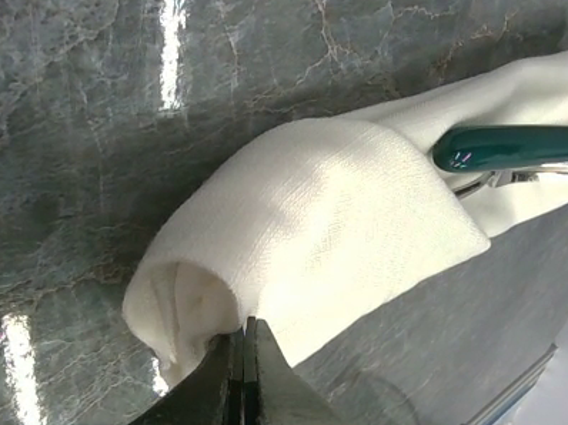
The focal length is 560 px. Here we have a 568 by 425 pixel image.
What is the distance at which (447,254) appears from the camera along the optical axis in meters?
0.202

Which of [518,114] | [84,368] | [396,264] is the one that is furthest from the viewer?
[518,114]

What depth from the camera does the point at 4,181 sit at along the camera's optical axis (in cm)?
10.7

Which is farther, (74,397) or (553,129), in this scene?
(553,129)

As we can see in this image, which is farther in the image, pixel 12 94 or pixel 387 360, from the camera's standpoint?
pixel 387 360

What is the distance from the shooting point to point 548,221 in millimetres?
393

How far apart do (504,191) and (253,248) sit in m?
0.165

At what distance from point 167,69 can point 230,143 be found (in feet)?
0.096

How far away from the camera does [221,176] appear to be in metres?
0.136

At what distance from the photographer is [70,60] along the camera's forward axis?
0.105 metres

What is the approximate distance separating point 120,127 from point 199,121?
0.82 inches

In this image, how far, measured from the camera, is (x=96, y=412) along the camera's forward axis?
0.160 meters

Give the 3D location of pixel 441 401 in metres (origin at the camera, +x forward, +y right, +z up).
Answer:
(0.466, 0.133, -0.160)

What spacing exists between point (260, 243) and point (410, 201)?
6.1 cm

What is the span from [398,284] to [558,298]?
45.9 cm

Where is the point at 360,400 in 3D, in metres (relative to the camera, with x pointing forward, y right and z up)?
(0.320, 0.044, -0.109)

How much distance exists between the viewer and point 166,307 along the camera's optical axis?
0.134m

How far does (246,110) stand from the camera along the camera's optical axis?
143 mm

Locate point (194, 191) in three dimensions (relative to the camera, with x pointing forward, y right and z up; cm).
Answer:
(14.4, -2.3, 0.5)

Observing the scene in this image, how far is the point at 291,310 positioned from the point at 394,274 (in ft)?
0.159

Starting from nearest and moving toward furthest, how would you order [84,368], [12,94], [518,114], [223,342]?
[12,94] → [223,342] → [84,368] → [518,114]

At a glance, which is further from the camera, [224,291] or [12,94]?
[224,291]

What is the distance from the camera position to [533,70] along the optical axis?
8.21 inches
